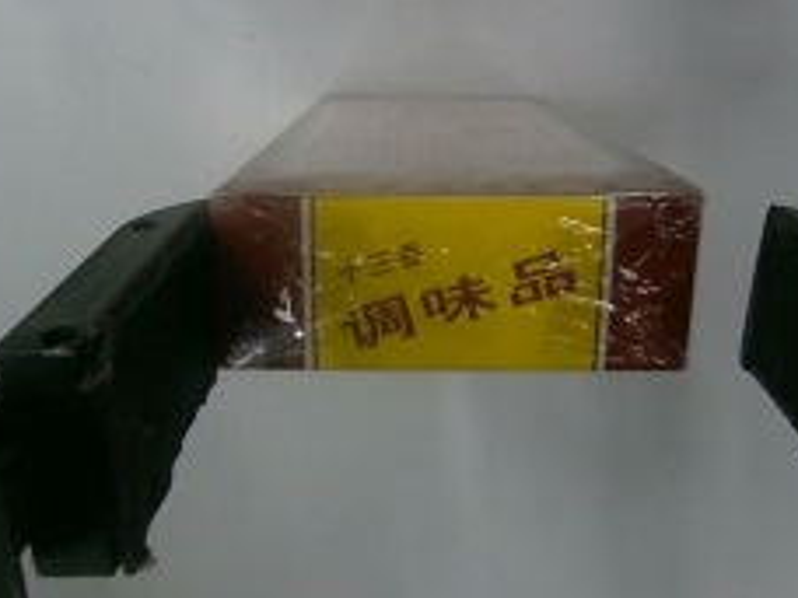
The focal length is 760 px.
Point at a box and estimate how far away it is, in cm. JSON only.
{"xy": [453, 239], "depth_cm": 9.3}
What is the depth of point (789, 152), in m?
0.211
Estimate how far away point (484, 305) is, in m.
0.094
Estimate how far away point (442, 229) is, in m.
0.092
